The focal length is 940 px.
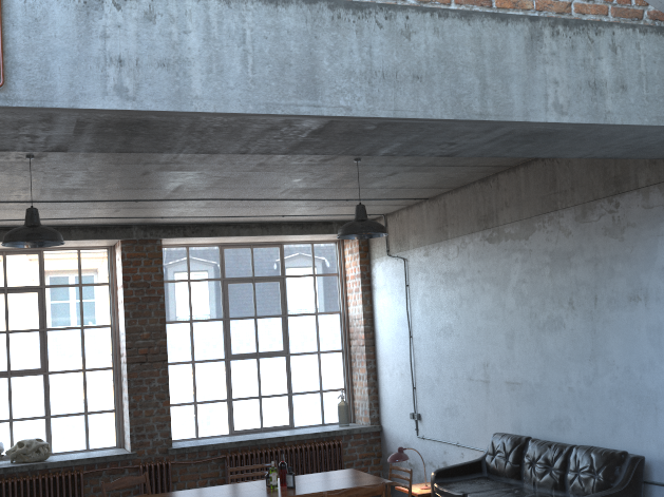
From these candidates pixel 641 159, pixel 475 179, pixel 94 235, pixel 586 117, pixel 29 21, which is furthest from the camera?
pixel 94 235

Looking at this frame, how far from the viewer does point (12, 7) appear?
186 inches

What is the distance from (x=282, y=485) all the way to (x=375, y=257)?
5.98 meters

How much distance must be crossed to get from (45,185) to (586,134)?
571 cm

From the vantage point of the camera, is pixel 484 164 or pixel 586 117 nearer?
pixel 586 117

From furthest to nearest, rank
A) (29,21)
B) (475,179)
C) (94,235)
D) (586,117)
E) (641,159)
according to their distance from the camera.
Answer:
(94,235)
(475,179)
(641,159)
(586,117)
(29,21)

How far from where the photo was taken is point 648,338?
7858mm

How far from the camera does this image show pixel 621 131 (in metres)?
6.06

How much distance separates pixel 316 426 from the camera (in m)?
14.3

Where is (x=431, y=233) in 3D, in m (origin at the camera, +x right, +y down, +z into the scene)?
(1.28, -0.19, 12.02)

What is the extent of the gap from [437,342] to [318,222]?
9.69ft

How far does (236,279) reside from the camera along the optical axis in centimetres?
1426

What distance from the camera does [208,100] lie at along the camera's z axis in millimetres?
4998

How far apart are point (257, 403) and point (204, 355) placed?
3.56 ft

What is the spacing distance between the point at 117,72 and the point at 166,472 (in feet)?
29.6

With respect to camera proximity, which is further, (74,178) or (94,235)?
(94,235)

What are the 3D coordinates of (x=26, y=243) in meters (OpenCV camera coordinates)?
(-2.61, -0.04, 8.30)

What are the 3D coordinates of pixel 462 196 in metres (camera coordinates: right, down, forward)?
(1.57, -0.62, 11.14)

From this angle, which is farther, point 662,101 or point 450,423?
point 450,423

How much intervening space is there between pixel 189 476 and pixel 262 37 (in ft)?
29.8

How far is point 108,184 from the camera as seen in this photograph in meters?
9.73

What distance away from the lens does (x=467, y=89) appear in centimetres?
550

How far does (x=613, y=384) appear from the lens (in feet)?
27.4
